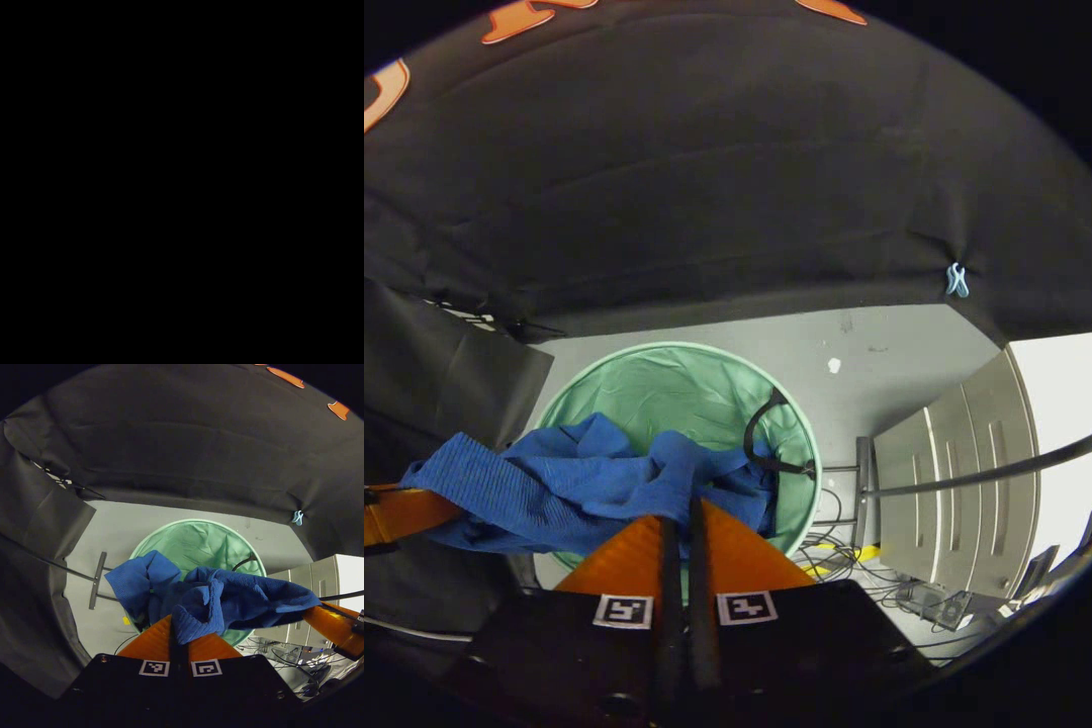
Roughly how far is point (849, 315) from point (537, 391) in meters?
1.145

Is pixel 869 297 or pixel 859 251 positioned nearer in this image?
pixel 859 251

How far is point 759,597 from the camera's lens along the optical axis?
68 millimetres

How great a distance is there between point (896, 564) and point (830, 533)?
0.243 metres

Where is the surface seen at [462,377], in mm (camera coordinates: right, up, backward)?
(-762, -41, -709)

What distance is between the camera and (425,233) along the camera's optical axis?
0.435 meters

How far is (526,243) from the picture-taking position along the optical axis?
595 mm

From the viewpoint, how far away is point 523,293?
2.472 feet

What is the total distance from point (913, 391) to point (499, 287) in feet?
4.174

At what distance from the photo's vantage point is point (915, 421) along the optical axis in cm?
55.8

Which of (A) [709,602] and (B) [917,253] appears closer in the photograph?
(A) [709,602]

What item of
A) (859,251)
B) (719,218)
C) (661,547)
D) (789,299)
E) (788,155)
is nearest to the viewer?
(661,547)

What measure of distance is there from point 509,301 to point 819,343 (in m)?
0.972

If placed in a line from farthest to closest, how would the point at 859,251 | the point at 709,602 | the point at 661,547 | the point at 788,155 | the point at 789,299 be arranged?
the point at 789,299
the point at 859,251
the point at 788,155
the point at 661,547
the point at 709,602

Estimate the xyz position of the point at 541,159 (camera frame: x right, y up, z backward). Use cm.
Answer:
(-31.4, 43.0, -40.4)

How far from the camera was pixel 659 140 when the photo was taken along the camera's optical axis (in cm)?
43.1

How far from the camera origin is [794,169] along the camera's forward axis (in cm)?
54.9

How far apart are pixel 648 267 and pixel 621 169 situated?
327 mm

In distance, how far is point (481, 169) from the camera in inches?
14.14

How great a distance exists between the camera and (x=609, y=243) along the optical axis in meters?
0.666

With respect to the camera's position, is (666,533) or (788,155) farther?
(788,155)

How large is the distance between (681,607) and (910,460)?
25.20 inches

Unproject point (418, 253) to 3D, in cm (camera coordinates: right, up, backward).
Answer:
(-74.0, 32.9, -47.3)
